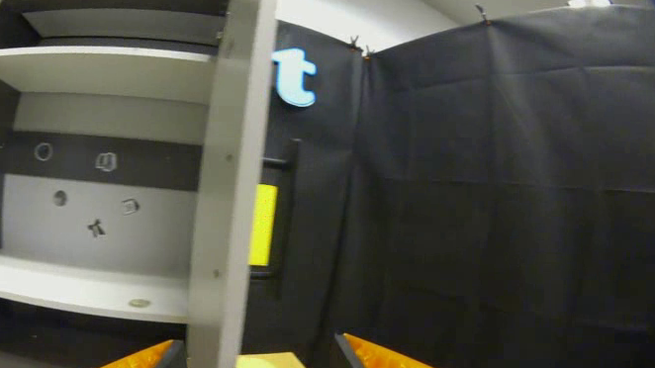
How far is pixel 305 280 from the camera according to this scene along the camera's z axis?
3.601ft

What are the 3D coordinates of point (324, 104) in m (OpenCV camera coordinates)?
(-0.003, -0.337, 1.156)

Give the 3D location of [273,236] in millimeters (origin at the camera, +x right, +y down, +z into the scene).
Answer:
(-176, 199, 1022)

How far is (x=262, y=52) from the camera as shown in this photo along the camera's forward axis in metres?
0.205

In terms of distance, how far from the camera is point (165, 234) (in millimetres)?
607

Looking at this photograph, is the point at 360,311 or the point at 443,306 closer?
the point at 443,306

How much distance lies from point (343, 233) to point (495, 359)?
0.736 metres

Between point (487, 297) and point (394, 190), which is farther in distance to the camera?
point (394, 190)

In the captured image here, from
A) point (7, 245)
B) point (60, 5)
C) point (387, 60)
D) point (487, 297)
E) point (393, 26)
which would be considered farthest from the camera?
point (393, 26)

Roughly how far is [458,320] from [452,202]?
1.280 feet

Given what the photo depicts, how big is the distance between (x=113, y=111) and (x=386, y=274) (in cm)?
98.5

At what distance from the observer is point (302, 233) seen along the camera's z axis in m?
1.093

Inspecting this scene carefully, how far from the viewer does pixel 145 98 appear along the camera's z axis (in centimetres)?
58.9

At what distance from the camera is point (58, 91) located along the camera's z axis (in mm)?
476

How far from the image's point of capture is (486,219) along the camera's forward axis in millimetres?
812

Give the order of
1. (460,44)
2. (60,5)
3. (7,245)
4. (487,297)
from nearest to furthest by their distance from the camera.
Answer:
(60,5), (7,245), (487,297), (460,44)

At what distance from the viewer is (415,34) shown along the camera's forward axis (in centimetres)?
158.2

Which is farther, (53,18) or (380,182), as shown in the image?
(380,182)

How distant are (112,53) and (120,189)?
0.338 m

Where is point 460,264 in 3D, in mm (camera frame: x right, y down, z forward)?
(399, 252, 839)

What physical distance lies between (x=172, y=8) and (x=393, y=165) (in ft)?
2.868

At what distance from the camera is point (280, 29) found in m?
1.101

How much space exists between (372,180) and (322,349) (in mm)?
771
